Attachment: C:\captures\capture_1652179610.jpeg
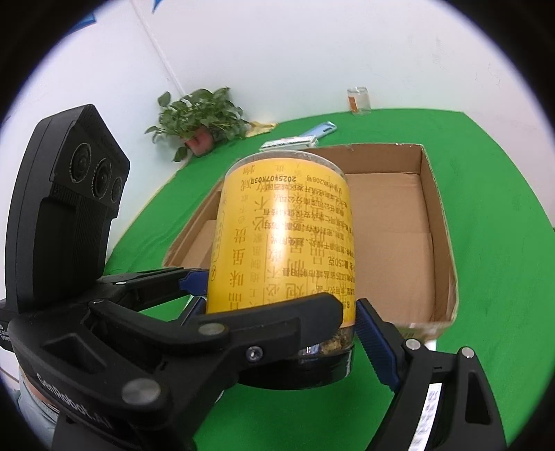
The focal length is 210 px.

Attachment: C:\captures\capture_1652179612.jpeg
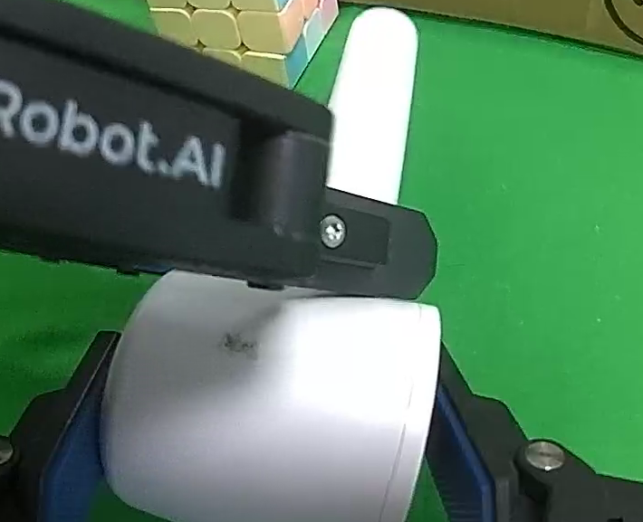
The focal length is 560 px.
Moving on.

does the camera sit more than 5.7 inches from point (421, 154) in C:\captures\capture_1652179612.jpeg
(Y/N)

Y

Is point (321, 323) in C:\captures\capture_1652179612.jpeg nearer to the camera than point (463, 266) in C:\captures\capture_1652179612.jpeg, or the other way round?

Should be point (321, 323) in C:\captures\capture_1652179612.jpeg.

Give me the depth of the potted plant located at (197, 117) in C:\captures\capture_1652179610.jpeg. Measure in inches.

Looks like 29.6 inches.

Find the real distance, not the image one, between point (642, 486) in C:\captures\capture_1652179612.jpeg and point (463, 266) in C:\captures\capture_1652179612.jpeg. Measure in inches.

Around 3.6 inches, point to point.

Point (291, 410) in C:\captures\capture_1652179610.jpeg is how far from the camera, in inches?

Close to 7.7 inches.

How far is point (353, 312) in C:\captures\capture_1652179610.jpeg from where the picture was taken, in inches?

Point (353, 312) in C:\captures\capture_1652179610.jpeg sits about 3.9 inches away.

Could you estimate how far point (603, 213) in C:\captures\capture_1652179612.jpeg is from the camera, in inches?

Approximately 6.4 inches.

